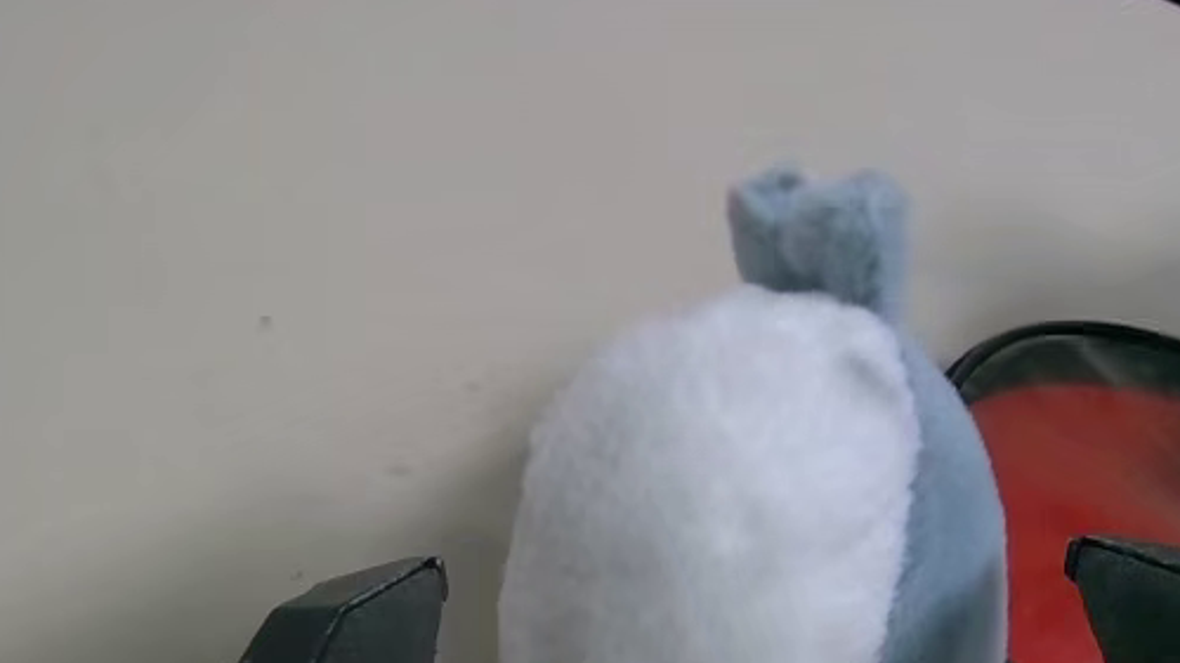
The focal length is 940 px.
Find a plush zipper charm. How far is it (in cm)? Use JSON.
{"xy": [751, 612], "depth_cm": 9.8}
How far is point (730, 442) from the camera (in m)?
0.10
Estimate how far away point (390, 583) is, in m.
0.09
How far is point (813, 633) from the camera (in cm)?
9.8
